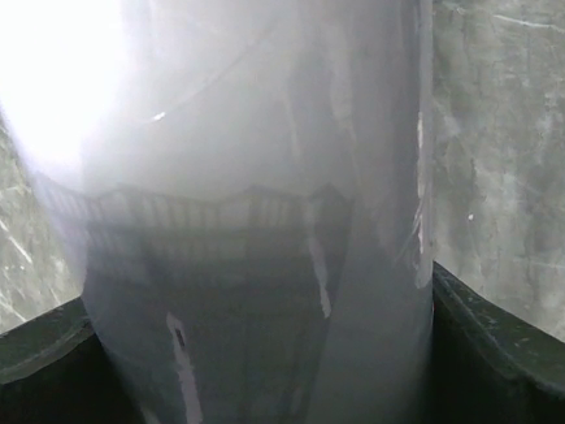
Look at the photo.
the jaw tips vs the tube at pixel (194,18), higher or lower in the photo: lower
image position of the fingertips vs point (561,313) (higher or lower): higher
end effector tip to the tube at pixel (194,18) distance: 4.0 inches
